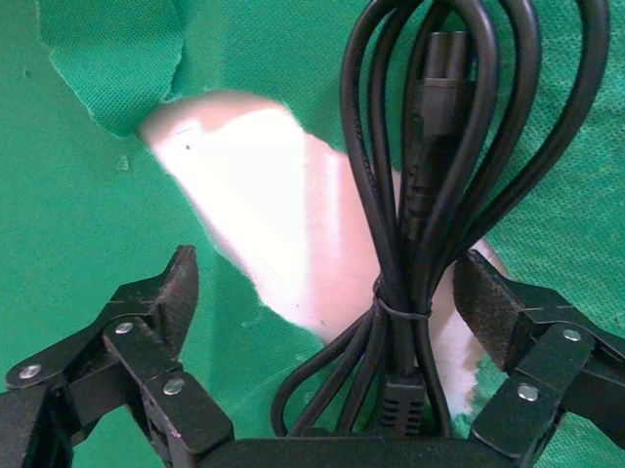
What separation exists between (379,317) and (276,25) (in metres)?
0.11

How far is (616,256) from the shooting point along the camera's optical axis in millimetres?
141

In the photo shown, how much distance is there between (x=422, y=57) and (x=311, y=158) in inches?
2.25

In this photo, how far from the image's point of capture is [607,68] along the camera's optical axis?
0.424 ft

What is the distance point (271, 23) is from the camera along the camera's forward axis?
0.16 metres

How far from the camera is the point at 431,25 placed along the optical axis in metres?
0.13

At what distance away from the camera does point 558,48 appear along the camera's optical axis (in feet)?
0.43

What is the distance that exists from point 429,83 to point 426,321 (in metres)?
0.08

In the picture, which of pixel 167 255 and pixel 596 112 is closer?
pixel 596 112

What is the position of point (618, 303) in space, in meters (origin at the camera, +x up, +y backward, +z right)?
(-0.024, -0.145, 0.104)

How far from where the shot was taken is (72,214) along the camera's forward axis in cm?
22.1

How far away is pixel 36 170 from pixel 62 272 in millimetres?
59

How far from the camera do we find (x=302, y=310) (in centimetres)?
19.0

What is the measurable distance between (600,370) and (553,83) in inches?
3.41

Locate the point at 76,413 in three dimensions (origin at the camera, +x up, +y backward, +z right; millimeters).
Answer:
(-43, -98, -56)

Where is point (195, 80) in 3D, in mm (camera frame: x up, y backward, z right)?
(63, -174, -48)

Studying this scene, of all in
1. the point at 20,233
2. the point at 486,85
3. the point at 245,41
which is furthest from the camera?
the point at 20,233

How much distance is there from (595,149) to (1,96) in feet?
0.87

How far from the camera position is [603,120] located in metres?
0.13

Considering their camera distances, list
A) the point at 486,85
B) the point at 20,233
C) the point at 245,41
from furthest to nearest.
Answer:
the point at 20,233, the point at 245,41, the point at 486,85

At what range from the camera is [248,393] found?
0.22 metres

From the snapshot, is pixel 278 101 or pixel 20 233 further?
pixel 20 233

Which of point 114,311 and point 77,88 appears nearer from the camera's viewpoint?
point 114,311
